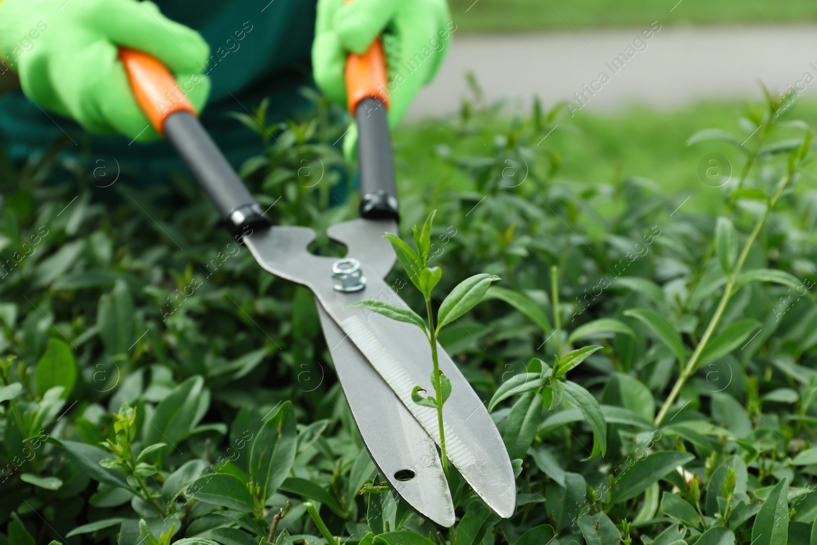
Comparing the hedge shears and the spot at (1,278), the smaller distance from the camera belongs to the hedge shears.
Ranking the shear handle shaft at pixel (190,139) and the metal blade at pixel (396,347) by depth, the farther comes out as the shear handle shaft.
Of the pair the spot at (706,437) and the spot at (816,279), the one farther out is the spot at (816,279).
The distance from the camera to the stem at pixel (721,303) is 680 mm.
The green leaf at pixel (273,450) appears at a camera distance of 594 mm.
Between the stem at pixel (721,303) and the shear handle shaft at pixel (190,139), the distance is 392 mm.
